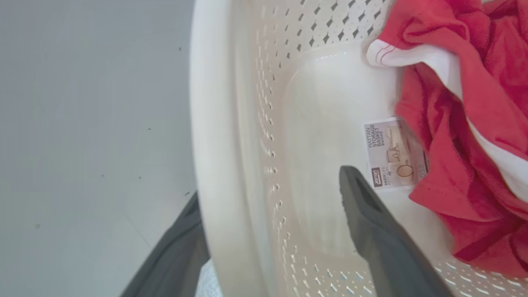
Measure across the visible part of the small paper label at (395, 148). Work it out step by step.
Actual span ≈ 5.8 cm
Edge pixels: (392, 117), (400, 187)
Span in the image = √((400 − 392)² + (187 − 117)²) = 70 px
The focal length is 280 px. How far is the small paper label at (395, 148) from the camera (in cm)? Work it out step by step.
Depth = focal length × actual span / span in the image = 280 × 5.8 / 70 = 23.2 cm
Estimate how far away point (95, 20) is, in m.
0.234
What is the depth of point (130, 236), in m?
0.219
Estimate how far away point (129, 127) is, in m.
0.227
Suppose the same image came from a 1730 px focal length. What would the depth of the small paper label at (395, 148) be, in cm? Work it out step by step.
Depth = focal length × actual span / span in the image = 1730 × 5.8 / 70 = 143.3 cm
